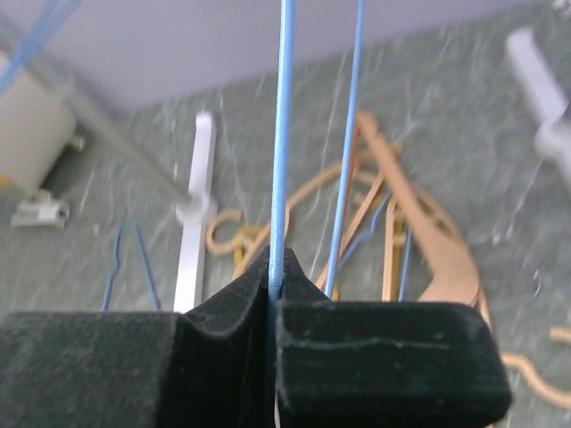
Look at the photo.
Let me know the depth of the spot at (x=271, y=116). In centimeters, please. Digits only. 59
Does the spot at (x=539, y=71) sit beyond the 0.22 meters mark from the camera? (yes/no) Yes
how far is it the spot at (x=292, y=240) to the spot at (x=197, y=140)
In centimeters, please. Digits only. 25
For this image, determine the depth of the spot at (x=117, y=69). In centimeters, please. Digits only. 64
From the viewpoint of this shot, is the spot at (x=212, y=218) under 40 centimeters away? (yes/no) No
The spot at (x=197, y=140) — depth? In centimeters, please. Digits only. 59
